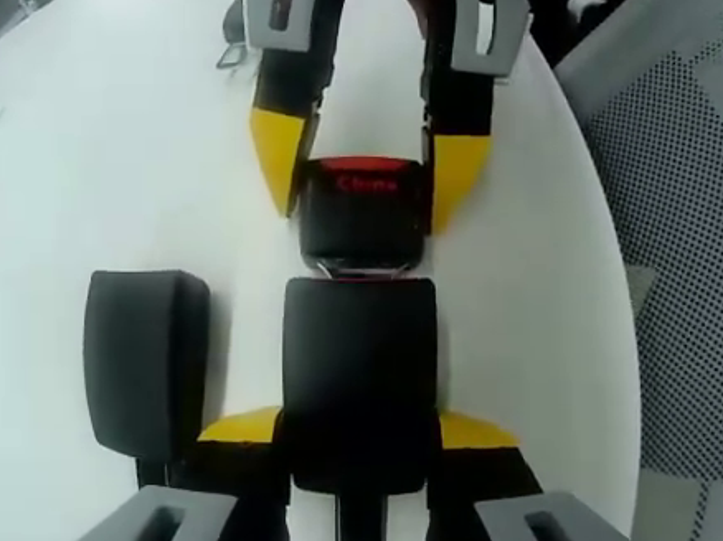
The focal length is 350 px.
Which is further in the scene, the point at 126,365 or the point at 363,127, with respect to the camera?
the point at 363,127

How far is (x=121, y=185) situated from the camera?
0.161 meters

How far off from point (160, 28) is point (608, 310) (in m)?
0.384

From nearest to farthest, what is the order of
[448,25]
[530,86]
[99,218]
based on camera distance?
[448,25], [99,218], [530,86]

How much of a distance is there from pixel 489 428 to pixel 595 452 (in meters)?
0.086

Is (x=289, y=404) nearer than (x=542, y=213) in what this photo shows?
Yes

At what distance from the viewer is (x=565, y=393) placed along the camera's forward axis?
130 mm

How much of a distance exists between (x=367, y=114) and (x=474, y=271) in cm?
10.0

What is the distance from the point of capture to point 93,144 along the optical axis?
0.172 metres

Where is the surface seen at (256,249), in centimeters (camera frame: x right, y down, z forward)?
(-4.6, -0.9, 15.0)

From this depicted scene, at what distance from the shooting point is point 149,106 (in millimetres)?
180

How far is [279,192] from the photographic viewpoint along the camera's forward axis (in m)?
0.135

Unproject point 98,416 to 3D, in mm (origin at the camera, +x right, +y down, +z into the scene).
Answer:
(-104, 61, 102)

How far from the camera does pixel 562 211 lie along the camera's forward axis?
158 mm

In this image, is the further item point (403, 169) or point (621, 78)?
point (621, 78)

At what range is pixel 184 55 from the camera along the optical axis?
0.647 ft

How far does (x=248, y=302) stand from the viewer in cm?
14.2

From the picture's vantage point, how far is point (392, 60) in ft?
0.627

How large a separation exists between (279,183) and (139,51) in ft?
0.723

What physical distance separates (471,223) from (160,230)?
0.492 ft

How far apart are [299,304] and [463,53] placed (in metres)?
0.099

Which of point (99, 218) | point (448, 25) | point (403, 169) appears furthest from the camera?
point (99, 218)

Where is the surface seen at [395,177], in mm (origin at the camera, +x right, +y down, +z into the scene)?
(13, -35, 129)
